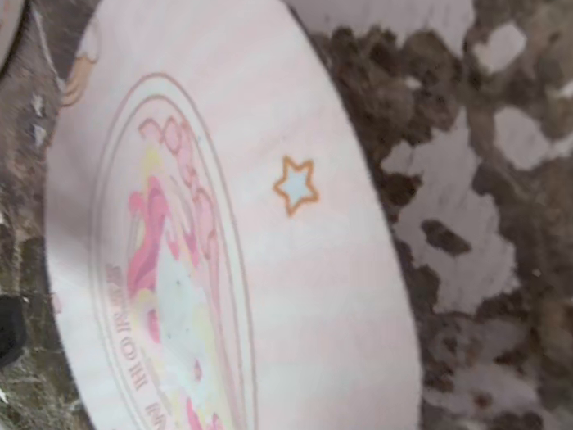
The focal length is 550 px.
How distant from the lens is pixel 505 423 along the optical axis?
0.118 m

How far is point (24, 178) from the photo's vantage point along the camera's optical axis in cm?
21.0

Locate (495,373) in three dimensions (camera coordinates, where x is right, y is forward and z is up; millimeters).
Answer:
(45, 117, -31)

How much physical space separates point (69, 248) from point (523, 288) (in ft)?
0.422

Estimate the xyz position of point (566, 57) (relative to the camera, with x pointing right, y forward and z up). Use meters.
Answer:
(0.051, 0.100, 0.027)

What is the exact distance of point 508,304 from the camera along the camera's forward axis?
0.114 meters

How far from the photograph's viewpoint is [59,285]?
0.181m

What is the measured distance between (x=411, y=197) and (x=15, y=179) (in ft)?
0.533

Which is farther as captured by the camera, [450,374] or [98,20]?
[98,20]

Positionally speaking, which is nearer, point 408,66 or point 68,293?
point 408,66

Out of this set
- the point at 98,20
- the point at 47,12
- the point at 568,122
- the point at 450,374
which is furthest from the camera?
the point at 47,12

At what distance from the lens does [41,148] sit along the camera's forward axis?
0.201 meters

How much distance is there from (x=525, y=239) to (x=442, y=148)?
24mm

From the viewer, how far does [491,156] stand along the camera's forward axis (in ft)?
0.362

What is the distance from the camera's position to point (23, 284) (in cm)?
22.5

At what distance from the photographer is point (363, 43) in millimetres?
122

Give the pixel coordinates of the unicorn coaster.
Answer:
(232,264)

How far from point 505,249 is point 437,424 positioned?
0.140 feet
